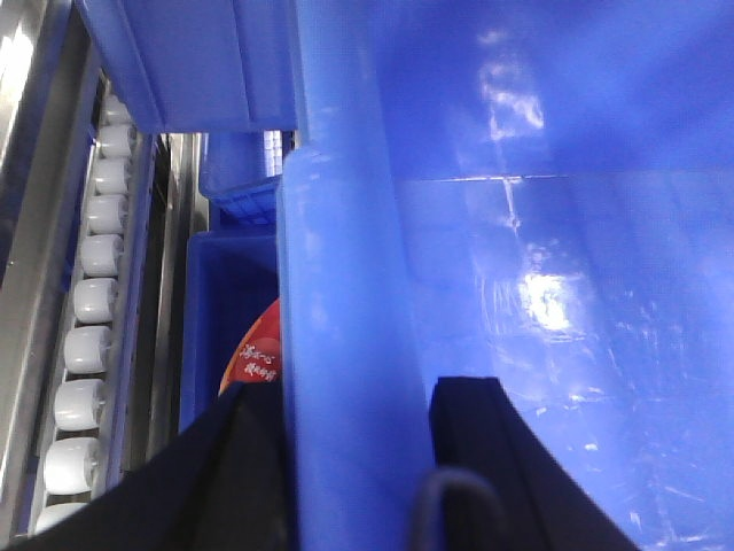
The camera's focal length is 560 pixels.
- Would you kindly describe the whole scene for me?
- A gripper with dark fingers is positioned around the rim of a shiny blue plastic bin, whose interior fills the right side of the view. To the left, there is a row of white rollers set between metal rails. More blue containers are visible beyond the rim, and a red item with white writing is partly hidden behind it.
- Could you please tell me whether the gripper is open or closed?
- The gripper's fingers are parted, with the blue rim of a bin between them.
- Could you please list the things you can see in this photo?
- Blue plastic bins, white rollers, metal rails, a red item with white writing, black gripper fingers
- Which of the blue bin located at (x=596, y=288) and the spot at pixel (x=583, y=66) is at the front, depth-wise?
- The spot at pixel (x=583, y=66)
- Report the depth value at the spot at pixel (x=560, y=77).
- Roughly 25.7 centimetres
